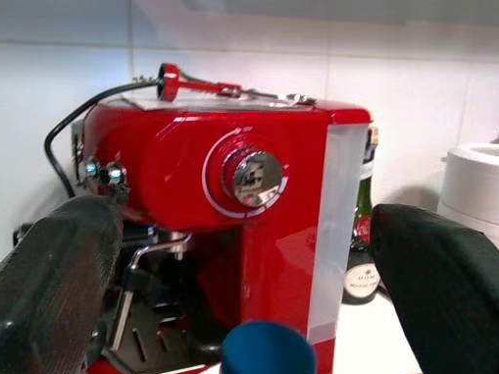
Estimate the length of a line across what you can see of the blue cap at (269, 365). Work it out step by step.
True span: about 3.1 cm
Endpoints: (222, 365), (315, 365)
Apparent span = 315 - 222 = 93 px
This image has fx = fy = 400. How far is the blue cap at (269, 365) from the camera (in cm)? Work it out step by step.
Distance from the camera = focal length * true span / apparent span = 400 * 3.1 / 93 = 13.3 cm
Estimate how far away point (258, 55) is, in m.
0.516
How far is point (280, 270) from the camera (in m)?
0.337
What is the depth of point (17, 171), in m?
0.440
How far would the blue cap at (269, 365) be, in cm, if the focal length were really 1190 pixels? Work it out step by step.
Distance from the camera = focal length * true span / apparent span = 1190 * 3.1 / 93 = 39.7 cm
